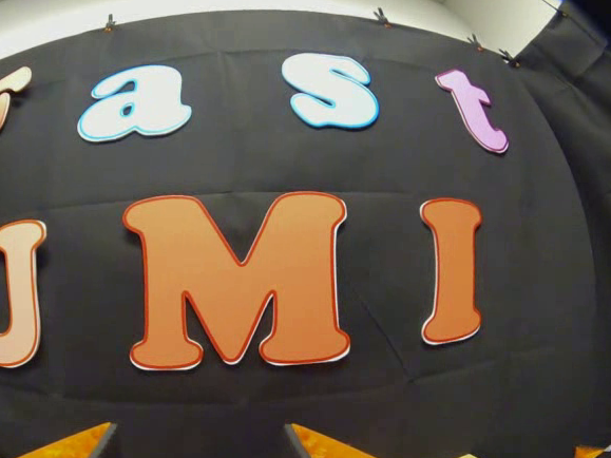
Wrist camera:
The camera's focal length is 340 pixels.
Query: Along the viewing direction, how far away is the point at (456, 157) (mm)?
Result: It's about 727 millimetres away.
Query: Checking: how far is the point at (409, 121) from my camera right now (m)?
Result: Around 0.723 metres.
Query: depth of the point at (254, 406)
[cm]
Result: Close to 53.2 centimetres.
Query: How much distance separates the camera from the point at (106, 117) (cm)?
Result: It's roughly 60.2 centimetres from the lens.
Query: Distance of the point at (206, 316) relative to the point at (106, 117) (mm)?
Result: Roughly 521 millimetres.
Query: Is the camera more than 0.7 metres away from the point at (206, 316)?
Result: No
